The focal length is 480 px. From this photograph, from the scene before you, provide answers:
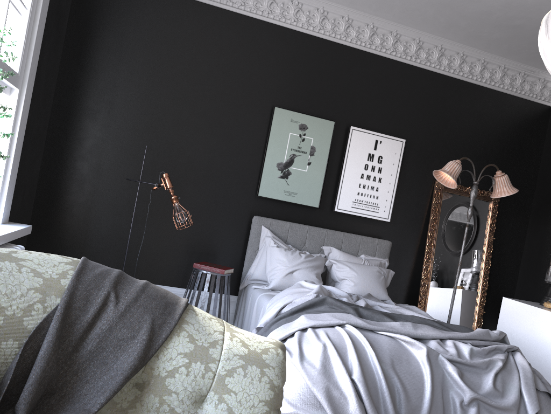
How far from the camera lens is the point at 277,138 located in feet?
18.3

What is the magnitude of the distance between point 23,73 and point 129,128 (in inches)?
68.9

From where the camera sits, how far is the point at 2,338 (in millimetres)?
1141

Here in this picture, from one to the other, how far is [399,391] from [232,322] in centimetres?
286

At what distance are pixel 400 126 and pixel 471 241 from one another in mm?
1780

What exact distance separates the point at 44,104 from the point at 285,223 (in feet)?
9.21

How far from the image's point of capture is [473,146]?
6.30m

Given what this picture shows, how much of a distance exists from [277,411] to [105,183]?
4204 mm

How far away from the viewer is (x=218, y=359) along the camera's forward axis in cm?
148

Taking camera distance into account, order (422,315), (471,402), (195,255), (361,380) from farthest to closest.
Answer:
1. (195,255)
2. (422,315)
3. (471,402)
4. (361,380)

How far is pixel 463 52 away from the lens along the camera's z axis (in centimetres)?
608

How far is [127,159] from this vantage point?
206 inches

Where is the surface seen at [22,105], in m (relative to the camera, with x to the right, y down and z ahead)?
(-1.87, -0.82, 3.52)

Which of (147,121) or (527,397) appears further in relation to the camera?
(147,121)

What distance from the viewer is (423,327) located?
3689 millimetres

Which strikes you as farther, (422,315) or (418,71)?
(418,71)

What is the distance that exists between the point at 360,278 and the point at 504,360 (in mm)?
1938

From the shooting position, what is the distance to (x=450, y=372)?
10.5ft

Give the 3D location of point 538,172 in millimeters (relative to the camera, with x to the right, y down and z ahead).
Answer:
(3636, -611, 6585)

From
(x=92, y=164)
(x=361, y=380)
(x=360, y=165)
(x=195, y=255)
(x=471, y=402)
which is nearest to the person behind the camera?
(x=361, y=380)

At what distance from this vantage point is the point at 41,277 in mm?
1289

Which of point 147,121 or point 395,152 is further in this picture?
point 395,152

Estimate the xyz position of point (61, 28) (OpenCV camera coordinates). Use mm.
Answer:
(-2150, -1883, 4795)
